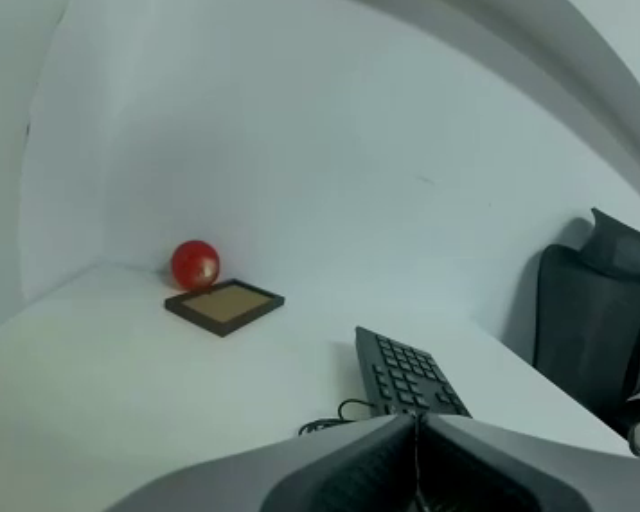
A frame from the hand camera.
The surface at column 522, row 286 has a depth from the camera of 23.5 in.
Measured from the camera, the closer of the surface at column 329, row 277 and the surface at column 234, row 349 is the surface at column 234, row 349.
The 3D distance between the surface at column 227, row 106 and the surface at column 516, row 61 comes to 24.8 in.
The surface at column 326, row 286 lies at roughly 22.2 in from the camera.
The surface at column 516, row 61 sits 18.2 in from the camera.
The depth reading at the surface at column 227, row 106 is 18.8 in.
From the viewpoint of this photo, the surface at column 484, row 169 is 20.5 in away.
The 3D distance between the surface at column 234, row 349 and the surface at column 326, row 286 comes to 9.6 in.
